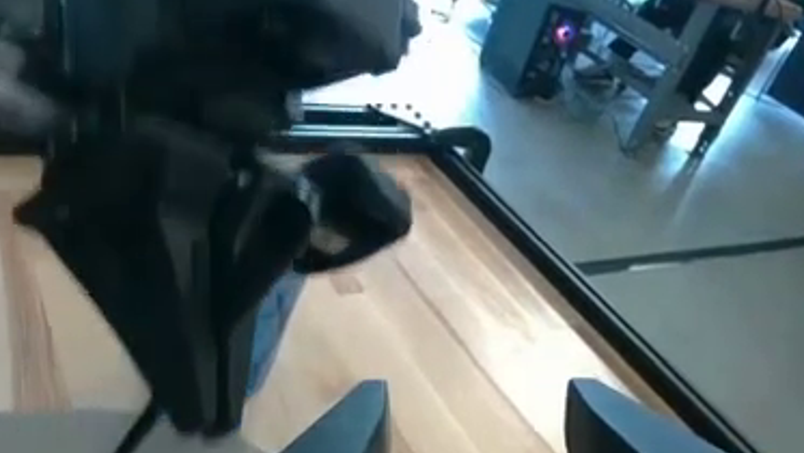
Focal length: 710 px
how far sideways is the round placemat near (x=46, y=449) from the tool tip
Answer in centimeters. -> About 20 cm to the left.
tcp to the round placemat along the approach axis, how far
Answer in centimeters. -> Roughly 21 cm ahead of the tips.
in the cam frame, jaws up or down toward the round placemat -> Shift down, then it points at the round placemat.
